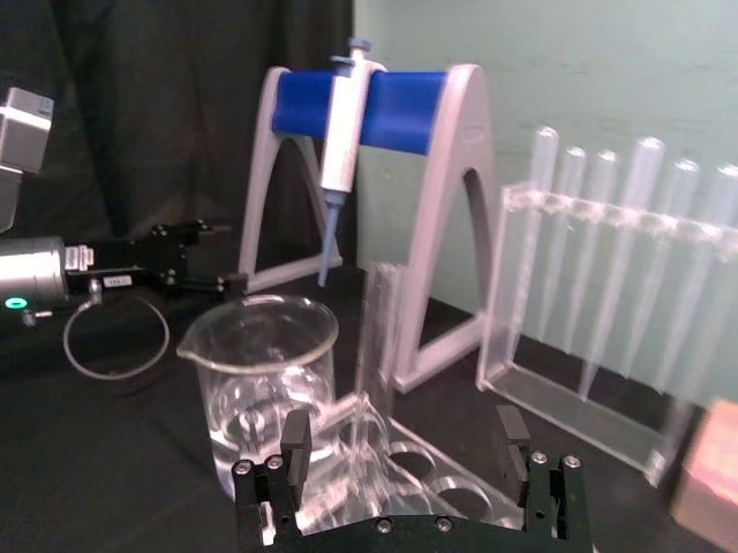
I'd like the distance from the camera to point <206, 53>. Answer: approximately 78.9 centimeters
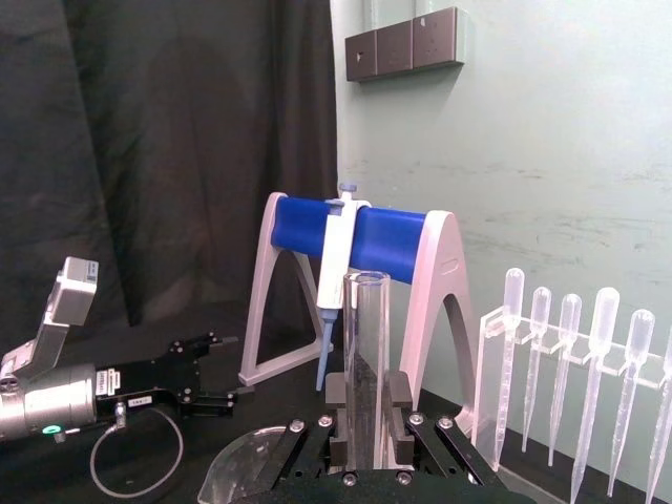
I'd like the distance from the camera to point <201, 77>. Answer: approximately 80.0 centimeters
